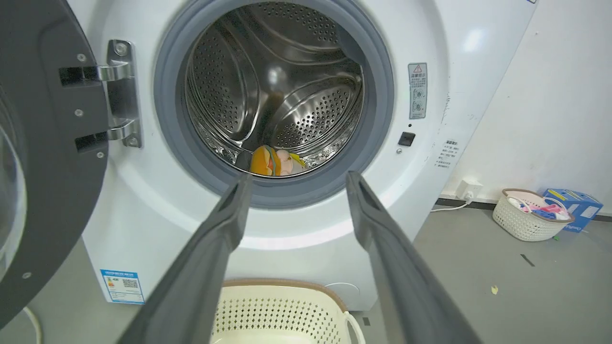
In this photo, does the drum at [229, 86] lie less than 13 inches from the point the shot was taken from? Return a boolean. false
